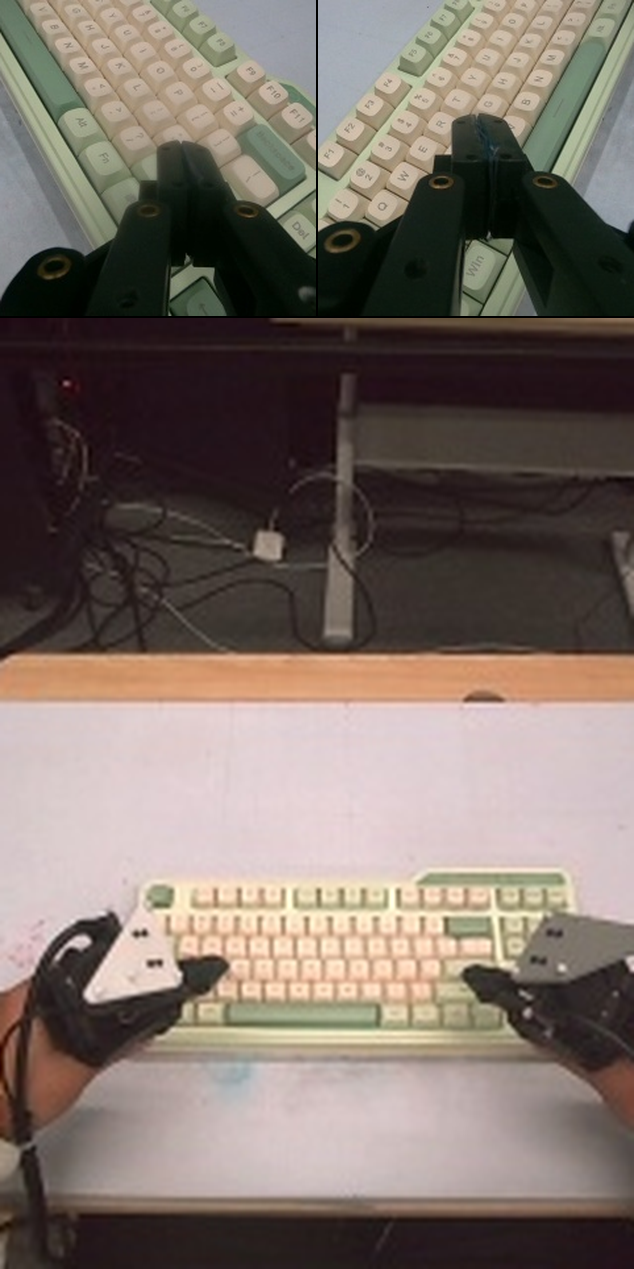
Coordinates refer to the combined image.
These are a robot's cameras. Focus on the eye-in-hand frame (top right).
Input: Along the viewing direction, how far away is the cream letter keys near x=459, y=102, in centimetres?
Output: Looks like 17.1 cm.
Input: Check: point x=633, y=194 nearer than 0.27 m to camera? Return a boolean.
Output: True
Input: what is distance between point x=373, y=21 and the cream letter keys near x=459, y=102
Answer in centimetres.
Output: Best guess: 18.0 cm.
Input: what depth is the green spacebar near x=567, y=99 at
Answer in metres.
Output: Around 0.164 m.
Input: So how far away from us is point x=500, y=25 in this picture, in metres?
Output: About 0.199 m.
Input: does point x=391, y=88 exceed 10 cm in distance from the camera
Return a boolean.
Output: True
